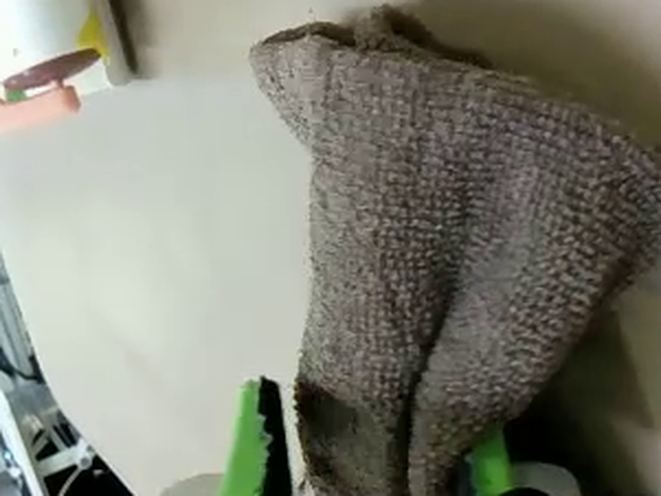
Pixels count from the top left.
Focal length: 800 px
What depth would a depth sensor at the camera report for the cloth at pixel (479, 238)? Answer: approximately 127 mm
how far away is the point at (512, 23) from the camera in this shot Answer: approximately 150 mm
Quick check: how far is the cloth at pixel (479, 238) from the point at (512, 23)? Answer: approximately 50 mm
Estimate the camera's range to the point at (1, 422). Answer: approximately 2237 mm
how far away is the point at (490, 124) from the camera in this shot Answer: approximately 121 mm
Hey, which is nearer the camera, the point at (73, 172) or the point at (466, 163)? Answer: the point at (466, 163)
What is the true 3D distance from the point at (82, 235) to the point at (466, 163)? Answer: approximately 372 mm
